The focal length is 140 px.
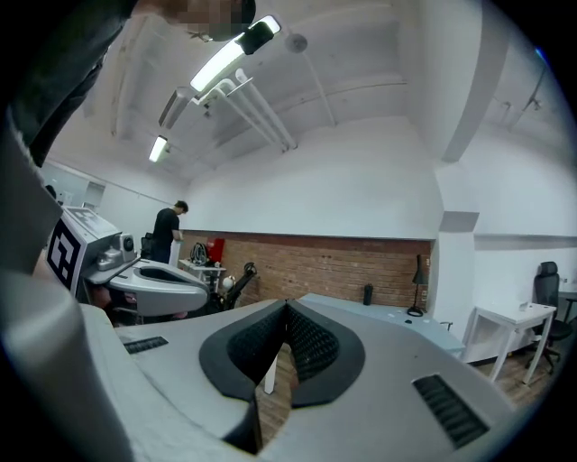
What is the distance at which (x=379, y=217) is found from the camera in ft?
3.771

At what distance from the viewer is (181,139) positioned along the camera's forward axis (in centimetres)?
211.9

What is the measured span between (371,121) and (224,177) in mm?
2920

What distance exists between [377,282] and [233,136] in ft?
10.119

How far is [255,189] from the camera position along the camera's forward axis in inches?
82.25

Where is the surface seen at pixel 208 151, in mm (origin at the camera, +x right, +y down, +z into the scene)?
(-1786, -1802, 2536)

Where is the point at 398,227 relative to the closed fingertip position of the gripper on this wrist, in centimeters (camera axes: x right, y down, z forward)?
(100.3, -8.8, 94.0)

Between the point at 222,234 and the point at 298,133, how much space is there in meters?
2.269

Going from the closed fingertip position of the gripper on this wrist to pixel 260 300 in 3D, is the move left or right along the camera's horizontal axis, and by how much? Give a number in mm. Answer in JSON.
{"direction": "left", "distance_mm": 389}

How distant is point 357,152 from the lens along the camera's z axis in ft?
4.528

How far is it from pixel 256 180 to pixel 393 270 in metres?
2.225

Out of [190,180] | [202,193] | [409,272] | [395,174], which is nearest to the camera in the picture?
[409,272]

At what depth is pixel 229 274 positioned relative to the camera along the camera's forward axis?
7.148 feet

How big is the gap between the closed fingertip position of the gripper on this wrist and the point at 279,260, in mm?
1680

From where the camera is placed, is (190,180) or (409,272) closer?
(409,272)

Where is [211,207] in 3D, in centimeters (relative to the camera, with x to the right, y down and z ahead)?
(-168.3, -51.6, 272.2)

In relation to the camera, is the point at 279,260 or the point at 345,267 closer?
the point at 345,267

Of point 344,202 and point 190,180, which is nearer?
point 344,202

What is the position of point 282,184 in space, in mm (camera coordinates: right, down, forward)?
(-82, -653, 1827)

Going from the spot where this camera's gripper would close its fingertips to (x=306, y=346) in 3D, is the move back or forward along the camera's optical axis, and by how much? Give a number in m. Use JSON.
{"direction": "back", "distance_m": 0.029}

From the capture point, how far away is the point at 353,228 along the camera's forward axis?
4.113 ft

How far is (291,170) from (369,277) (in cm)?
163.4

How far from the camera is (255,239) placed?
2.034 m

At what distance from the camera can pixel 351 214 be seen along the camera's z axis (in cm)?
129.3

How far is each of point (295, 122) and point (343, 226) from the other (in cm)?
170.2

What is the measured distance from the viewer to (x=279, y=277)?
5.547 ft

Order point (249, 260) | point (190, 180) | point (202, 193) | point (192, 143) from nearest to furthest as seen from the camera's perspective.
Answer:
point (249, 260) < point (192, 143) < point (202, 193) < point (190, 180)
